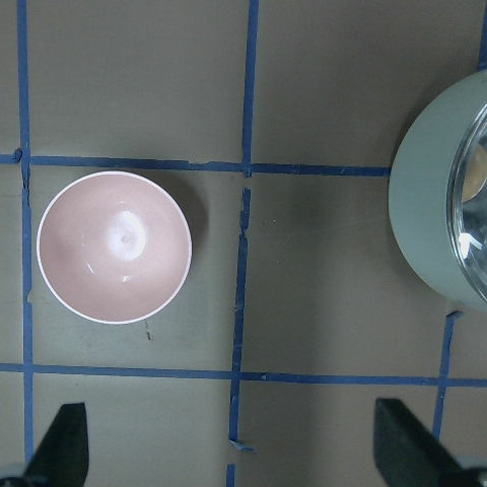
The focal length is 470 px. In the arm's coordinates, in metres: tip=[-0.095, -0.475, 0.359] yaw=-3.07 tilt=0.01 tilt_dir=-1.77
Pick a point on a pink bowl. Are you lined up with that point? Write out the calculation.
Pink bowl: pixel (114, 244)
Where the gripper would land: (203, 263)
Error right in the picture ≈ -0.096 m
Error up in the picture ≈ 0.026 m
Picture right, in the arm's axes = (cos(yaw), sin(yaw)) = (cos(-3.07), sin(-3.07)) = (-0.997, -0.072)
Picture up, in the arm's axes = (-sin(yaw), cos(yaw)) = (0.072, -0.997)
Move = error right * picture right + error up * picture up = -0.096 * (-0.997, -0.072) + 0.026 * (0.072, -0.997) = (0.098, -0.019) m
New position = tip + move = (-0.095, -0.475) + (0.098, -0.019) = (0.003, -0.494) m
Length of the move = sqrt(0.098^2 + (-0.019)^2) = 0.100 m
Lined up (within 0.02 m)? 0.100 >= 0.02, so no
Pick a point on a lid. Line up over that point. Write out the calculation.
Lid: pixel (479, 193)
Where the gripper would land: (203, 263)
Error right in the picture ≈ 0.273 m
Error up in the picture ≈ 0.071 m
Picture right, in the arm's axes = (cos(yaw), sin(yaw)) = (cos(-3.07), sin(-3.07)) = (-0.997, -0.072)
Picture up, in the arm's axes = (-sin(yaw), cos(yaw)) = (0.072, -0.997)
Move = error right * picture right + error up * picture up = 0.273 * (-0.997, -0.072) + 0.071 * (0.072, -0.997) = (-0.267, -0.090) m
New position = tip + move = (-0.095, -0.475) + (-0.267, -0.090) = (-0.362, -0.565) m
Length of the move = sqrt((-0.267)^2 + (-0.090)^2) = 0.282 m
Already lined up (within 0.02 m)? 0.282 >= 0.02, so no
